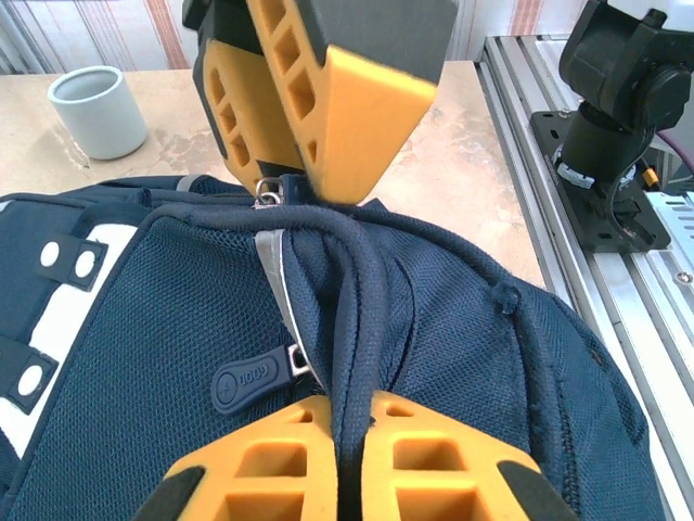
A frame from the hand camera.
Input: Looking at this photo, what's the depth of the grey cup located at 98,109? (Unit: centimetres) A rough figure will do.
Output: Depth: 43 cm.
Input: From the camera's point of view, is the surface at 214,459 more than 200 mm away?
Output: Nope
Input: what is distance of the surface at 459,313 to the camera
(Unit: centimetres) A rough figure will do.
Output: Roughly 11 cm.
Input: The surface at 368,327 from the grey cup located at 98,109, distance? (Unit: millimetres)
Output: Around 460 mm, point to point.
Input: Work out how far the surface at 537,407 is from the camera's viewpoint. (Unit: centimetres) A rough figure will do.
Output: It's 10 cm away.
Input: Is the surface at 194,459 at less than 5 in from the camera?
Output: Yep
